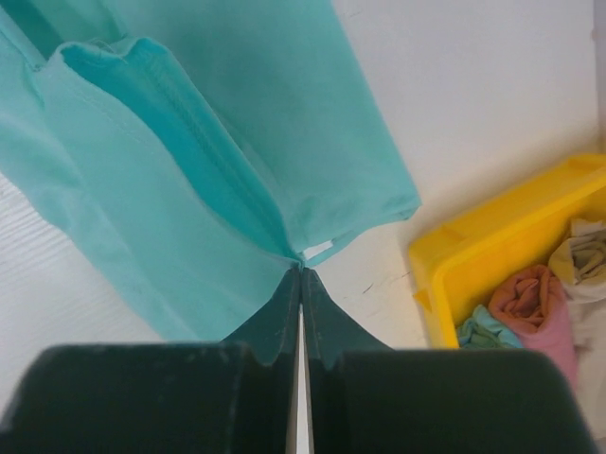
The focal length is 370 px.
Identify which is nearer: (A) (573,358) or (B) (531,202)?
(B) (531,202)

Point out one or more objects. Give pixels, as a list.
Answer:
- green fabric (190, 181)

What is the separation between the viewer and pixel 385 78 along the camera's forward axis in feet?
0.913

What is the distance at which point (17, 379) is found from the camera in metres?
0.286

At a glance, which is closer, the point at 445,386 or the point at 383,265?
the point at 445,386

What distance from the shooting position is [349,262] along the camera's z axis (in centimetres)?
33.3

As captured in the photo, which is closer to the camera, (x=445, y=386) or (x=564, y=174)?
(x=445, y=386)

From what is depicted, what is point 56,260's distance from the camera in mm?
261

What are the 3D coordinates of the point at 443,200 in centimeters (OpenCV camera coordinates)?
(12.7, -2.7, 33.8)

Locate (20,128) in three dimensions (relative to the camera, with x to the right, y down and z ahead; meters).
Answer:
(-0.168, -0.060, 0.216)

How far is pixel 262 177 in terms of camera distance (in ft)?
0.901

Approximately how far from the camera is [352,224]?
0.991 ft

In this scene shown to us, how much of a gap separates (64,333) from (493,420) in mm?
331

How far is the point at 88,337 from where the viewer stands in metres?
0.291

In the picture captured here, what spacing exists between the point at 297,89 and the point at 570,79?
0.842ft

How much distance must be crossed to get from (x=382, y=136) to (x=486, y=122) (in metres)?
0.102

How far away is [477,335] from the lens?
383 millimetres
